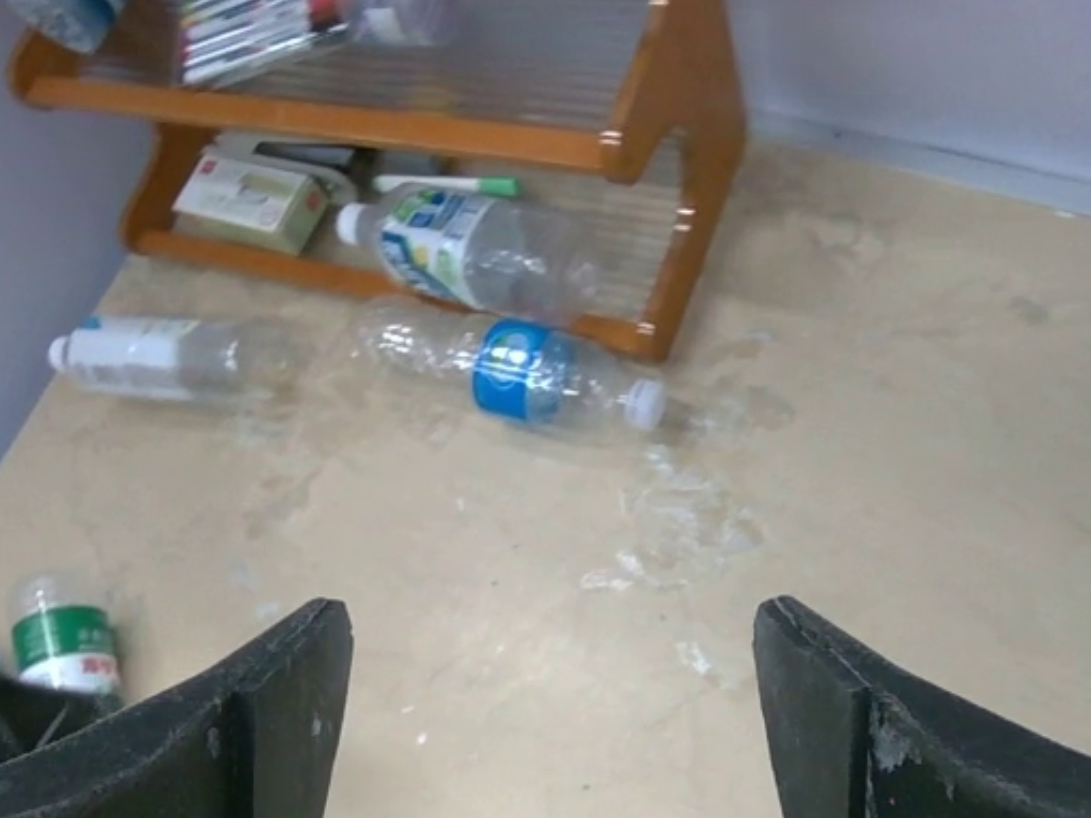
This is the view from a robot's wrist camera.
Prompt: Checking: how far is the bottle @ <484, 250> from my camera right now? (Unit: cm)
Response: 59.0 cm

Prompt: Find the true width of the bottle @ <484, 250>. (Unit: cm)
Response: 6.8 cm

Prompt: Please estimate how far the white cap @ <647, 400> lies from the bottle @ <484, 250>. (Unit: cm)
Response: 14.3 cm

